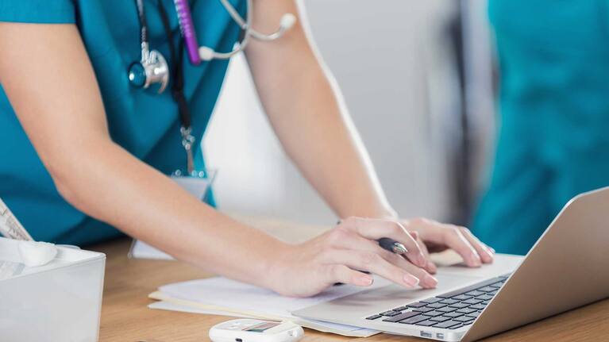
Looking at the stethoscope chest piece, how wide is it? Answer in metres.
0.05
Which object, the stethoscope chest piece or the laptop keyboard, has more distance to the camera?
stethoscope chest piece
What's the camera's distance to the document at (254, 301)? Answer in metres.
1.50
